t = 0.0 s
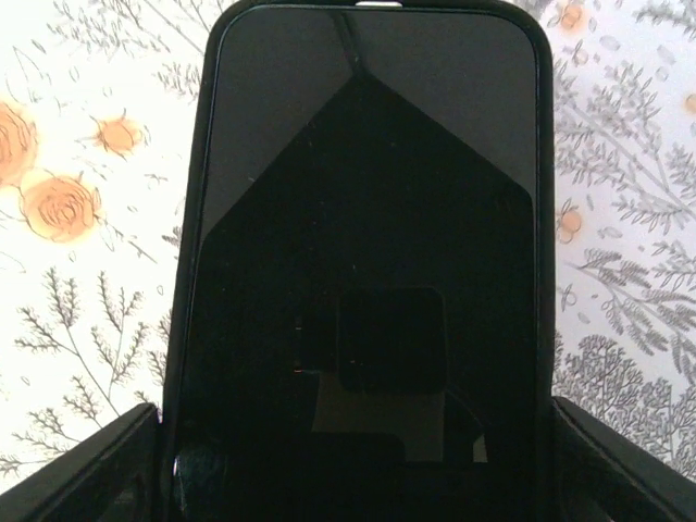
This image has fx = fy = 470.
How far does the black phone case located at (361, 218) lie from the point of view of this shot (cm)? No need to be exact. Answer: The black phone case located at (361, 218) sits about 9 centimeters away.
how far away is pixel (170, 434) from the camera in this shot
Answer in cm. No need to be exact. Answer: 9 centimeters, roughly.
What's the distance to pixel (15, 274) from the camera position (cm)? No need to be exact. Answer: About 18 centimeters from the camera.
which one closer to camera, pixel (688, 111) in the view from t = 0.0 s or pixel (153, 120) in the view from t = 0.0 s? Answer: Going with pixel (153, 120) in the view from t = 0.0 s.
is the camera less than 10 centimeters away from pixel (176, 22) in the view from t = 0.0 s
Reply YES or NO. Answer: NO
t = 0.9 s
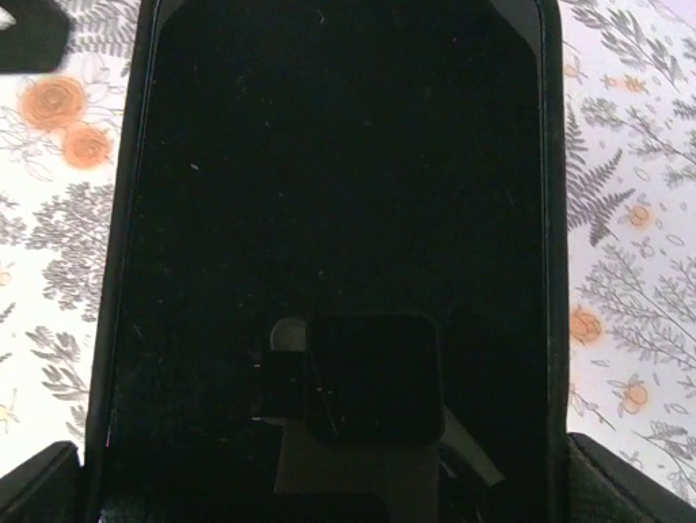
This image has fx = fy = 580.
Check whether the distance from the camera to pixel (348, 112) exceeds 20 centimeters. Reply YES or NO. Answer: NO
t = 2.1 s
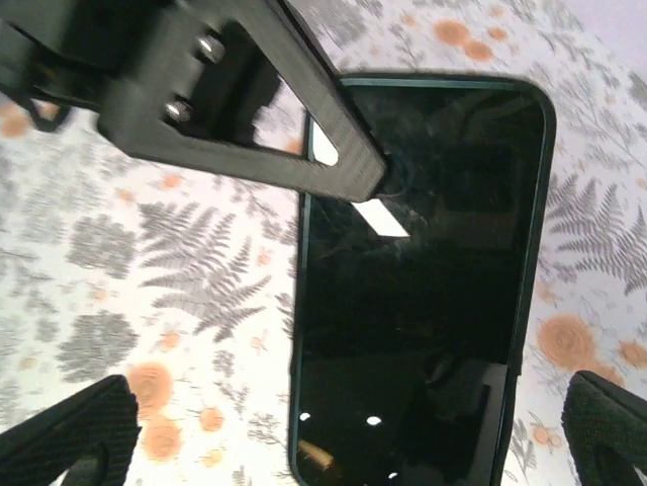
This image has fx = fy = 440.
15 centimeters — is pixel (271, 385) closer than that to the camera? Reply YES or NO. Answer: NO
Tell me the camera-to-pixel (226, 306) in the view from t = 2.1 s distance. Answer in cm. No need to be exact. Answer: The camera is 37 centimeters from pixel (226, 306) in the view from t = 2.1 s.
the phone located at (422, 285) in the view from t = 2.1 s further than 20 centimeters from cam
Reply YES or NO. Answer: NO
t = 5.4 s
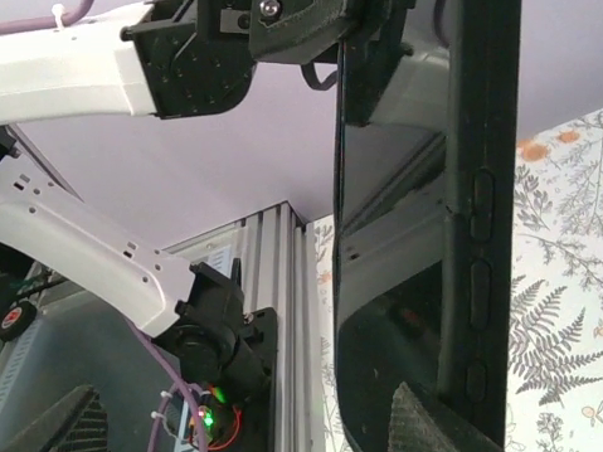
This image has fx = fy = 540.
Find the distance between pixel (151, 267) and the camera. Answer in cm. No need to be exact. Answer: Maybe 46 centimeters.
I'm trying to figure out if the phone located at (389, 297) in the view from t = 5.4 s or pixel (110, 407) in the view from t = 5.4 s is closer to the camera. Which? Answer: That would be the phone located at (389, 297) in the view from t = 5.4 s.
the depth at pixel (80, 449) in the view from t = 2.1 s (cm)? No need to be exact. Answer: Pixel (80, 449) in the view from t = 2.1 s sits about 8 centimeters away.
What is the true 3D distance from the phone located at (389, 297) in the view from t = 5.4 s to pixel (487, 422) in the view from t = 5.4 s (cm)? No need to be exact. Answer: It comes to 3 centimeters.
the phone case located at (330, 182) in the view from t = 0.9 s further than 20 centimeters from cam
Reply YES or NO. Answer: NO
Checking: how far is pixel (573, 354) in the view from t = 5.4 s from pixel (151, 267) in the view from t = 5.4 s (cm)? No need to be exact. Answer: Estimated: 36 centimeters.
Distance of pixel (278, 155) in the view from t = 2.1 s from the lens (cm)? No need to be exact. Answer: 13 centimeters.
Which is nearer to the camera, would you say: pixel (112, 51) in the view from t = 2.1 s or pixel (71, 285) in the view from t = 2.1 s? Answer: Pixel (112, 51) in the view from t = 2.1 s is in front.
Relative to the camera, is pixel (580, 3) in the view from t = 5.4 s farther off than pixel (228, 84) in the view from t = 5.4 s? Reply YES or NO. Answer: YES
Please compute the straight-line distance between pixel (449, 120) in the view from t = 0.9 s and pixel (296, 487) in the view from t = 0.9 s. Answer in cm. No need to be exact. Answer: I'd say 6 centimeters.
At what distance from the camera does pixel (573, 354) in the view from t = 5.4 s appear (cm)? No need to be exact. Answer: Roughly 46 centimeters.
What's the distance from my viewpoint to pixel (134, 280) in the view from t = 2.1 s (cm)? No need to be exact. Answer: I'd estimate 39 centimeters.
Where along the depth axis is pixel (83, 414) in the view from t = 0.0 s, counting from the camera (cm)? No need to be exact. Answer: Somewhere near 18 centimeters.
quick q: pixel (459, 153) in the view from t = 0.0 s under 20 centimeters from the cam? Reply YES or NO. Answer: YES
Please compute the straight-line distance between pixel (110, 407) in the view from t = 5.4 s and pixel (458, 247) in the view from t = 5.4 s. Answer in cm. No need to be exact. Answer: I'd say 66 centimeters.
